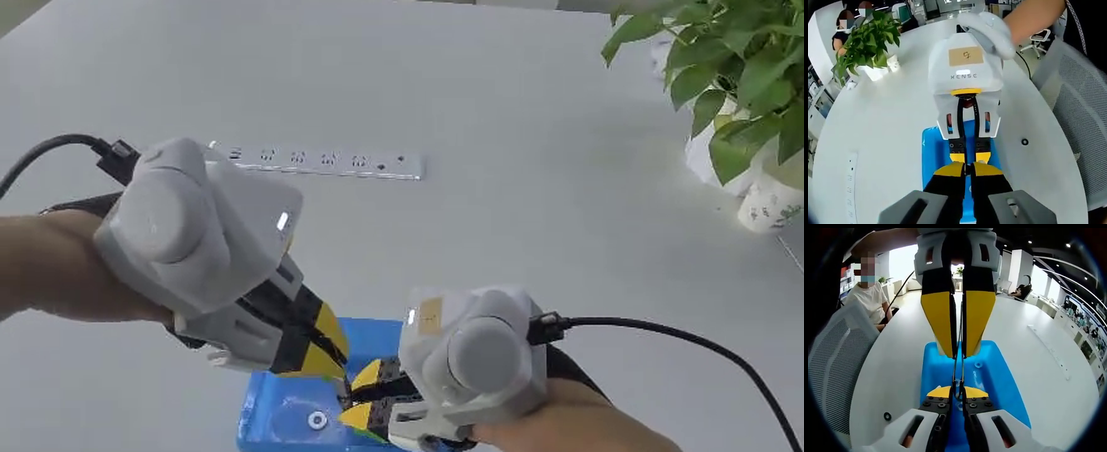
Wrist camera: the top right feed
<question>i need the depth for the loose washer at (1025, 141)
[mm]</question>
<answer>220 mm.</answer>
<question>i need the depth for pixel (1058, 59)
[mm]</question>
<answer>233 mm.</answer>
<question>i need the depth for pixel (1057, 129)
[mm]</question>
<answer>213 mm.</answer>
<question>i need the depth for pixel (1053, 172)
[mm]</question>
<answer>163 mm.</answer>
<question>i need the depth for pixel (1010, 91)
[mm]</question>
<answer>309 mm.</answer>
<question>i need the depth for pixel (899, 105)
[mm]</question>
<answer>354 mm.</answer>
